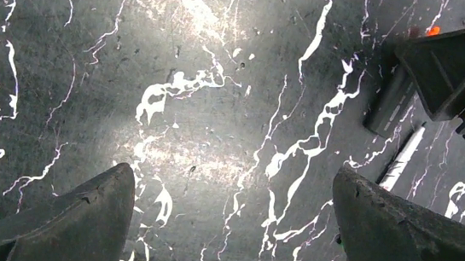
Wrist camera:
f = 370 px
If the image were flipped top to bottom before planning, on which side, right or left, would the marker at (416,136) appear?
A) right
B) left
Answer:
A
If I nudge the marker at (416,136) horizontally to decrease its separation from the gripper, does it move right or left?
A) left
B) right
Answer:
A
